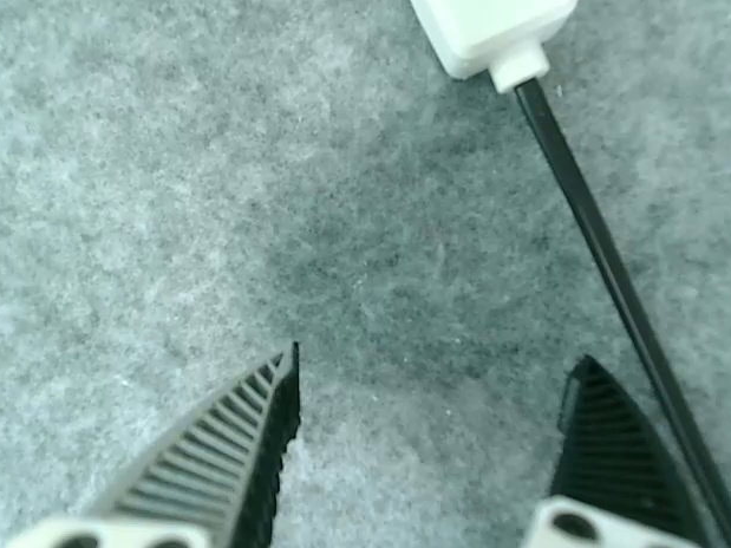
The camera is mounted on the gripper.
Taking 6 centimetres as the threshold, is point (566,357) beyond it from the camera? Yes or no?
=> Yes.
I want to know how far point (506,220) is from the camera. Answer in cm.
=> Approximately 10.9 centimetres.
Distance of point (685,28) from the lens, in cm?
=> Approximately 10.0 centimetres.
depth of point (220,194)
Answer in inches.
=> Approximately 4.4 inches.
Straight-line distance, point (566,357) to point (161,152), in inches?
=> Approximately 3.7 inches.
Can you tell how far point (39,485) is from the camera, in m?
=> Approximately 0.123 metres.
